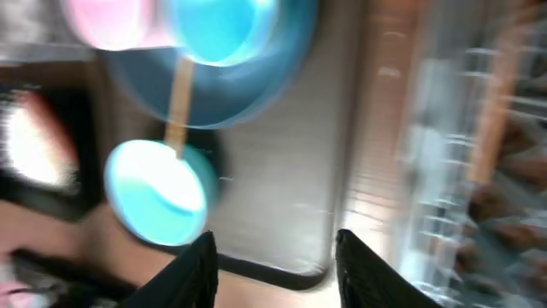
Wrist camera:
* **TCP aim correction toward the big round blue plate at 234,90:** 4 cm left, 1 cm up
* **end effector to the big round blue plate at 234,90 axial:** 20 cm
